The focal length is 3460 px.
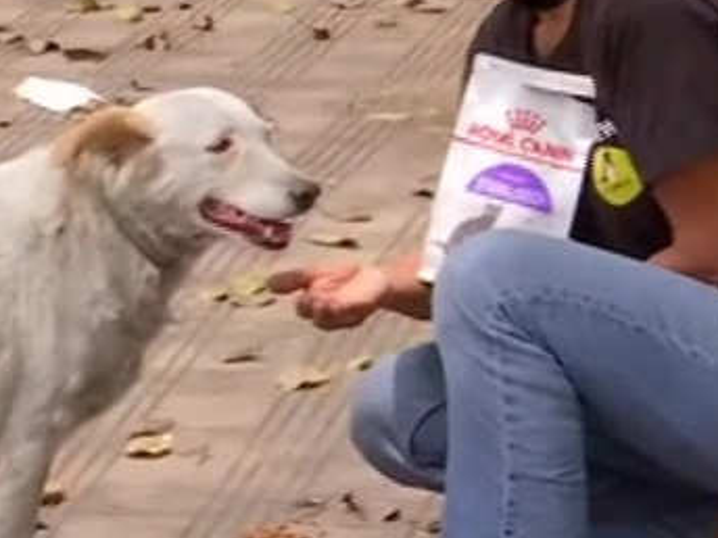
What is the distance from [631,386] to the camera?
4.60 meters

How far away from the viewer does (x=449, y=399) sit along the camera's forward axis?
4698mm

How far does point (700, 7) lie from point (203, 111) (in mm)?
767

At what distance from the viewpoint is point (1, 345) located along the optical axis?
4.93m

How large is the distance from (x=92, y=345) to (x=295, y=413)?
4.63 feet

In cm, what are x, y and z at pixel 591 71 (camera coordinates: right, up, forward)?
(31, 26, 463)

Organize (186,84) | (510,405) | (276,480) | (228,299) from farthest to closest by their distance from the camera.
(186,84) > (228,299) > (276,480) > (510,405)

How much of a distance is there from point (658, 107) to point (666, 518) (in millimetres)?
707

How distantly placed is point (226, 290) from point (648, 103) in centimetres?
264

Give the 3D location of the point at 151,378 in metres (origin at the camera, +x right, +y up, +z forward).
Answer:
(-0.39, -0.21, 6.52)

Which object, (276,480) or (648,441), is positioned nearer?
(648,441)

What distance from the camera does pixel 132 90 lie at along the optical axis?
8.87 metres

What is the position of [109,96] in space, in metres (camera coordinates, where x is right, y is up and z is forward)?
(-0.64, 0.44, 8.80)

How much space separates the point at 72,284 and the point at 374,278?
1.46 ft

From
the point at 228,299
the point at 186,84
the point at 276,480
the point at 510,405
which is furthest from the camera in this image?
the point at 186,84

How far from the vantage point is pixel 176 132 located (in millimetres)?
4893

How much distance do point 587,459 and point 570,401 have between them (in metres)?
0.25

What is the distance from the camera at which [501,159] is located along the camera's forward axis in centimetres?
482

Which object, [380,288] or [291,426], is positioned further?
[291,426]

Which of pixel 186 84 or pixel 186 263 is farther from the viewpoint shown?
pixel 186 84

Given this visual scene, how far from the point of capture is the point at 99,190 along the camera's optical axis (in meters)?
4.95

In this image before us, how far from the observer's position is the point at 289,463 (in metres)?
6.05

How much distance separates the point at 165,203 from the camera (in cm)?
491
